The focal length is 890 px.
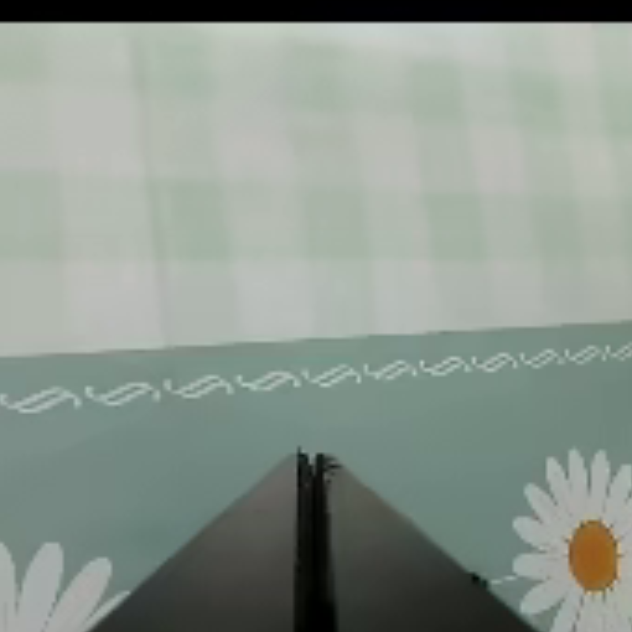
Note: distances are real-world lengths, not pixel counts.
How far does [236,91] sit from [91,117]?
74mm

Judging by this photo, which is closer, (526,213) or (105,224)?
(105,224)

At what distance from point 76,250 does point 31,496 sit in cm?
10.2

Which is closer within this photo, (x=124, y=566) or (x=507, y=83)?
(x=124, y=566)

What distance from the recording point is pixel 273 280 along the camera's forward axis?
418mm

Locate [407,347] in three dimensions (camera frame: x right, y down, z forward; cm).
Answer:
(4.6, 1.6, 44.9)

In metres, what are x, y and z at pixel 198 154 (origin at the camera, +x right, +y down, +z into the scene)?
(-0.053, -0.074, 0.412)

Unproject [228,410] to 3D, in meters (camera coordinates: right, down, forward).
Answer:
(-0.038, 0.042, 0.393)

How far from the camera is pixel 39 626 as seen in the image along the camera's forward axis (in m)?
0.33

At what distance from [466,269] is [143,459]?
20.6 centimetres

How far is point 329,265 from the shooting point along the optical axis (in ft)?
1.43

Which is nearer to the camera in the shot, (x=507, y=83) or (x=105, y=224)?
(x=105, y=224)

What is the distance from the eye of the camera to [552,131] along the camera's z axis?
535 mm

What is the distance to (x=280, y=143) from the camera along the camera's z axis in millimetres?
435

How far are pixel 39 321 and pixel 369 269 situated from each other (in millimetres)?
165

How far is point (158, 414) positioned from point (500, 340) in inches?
7.82

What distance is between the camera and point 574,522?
0.48 meters

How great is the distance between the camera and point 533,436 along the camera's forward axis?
1.577 ft

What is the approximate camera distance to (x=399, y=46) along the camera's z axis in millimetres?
488

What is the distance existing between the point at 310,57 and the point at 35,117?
147mm

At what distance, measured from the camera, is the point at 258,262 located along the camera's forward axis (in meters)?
0.41
